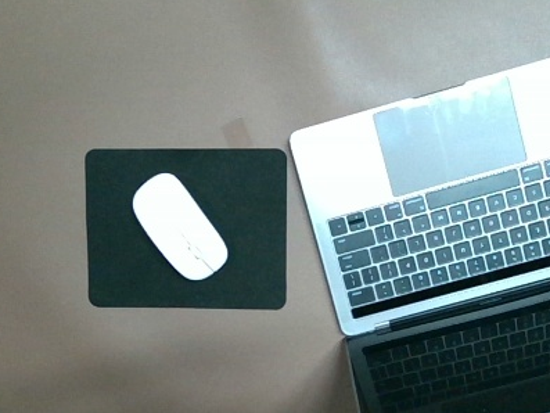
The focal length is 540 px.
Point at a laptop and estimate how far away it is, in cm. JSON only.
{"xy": [474, 193], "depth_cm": 52.2}
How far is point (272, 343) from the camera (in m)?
0.56
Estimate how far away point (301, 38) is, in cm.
52.0
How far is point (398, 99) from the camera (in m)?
0.52
